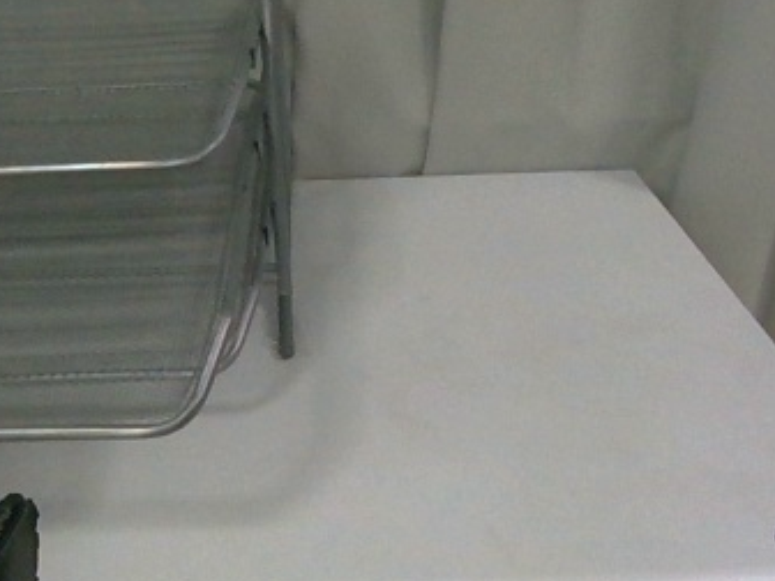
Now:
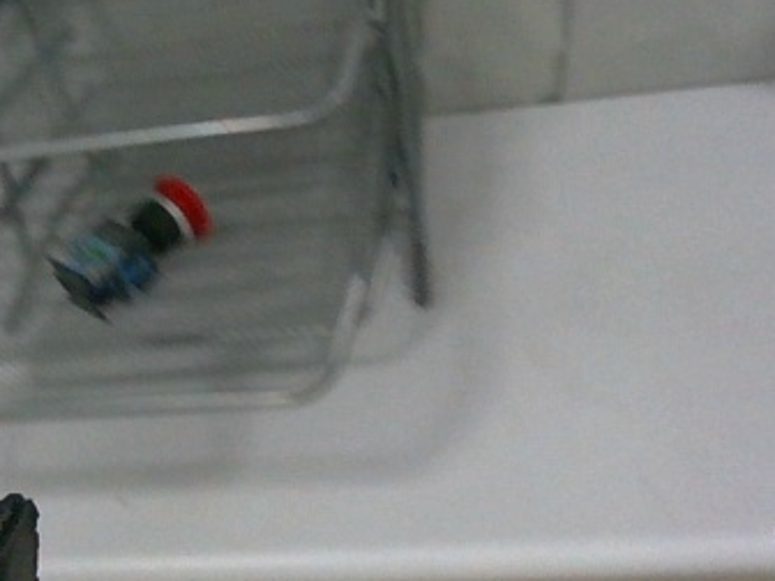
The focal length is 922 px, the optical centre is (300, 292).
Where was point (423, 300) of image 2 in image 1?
[285, 352]
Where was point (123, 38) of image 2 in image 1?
out of view
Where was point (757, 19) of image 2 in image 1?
[601, 112]
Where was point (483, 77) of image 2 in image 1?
[351, 145]
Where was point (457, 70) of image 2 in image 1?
[328, 136]
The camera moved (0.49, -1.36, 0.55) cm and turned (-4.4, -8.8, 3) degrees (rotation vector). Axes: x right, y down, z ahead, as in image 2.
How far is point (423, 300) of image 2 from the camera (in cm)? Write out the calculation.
In image 1: (285, 352)
Lens distortion: small
With the camera's turn undone = (285, 352) rotated by (4.4, 8.8, -3) degrees = (429, 278)
Disparity in y = 278 - 300 = -22 px
Pixels from centre = 278 - 292 = -14 px
Depth = (focal length × move down - pixels from centre × move ahead) / disparity = (922 × (-1.36) - (-14) × 0.55) / (-22) = (-1253.92 - (-7.7)) / (-22) = -1246.22 / (-22) = 56.6 cm
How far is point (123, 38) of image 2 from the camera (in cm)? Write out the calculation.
In image 1: out of view, so can't triangulate
Estimated depth ≈ 69.1 cm
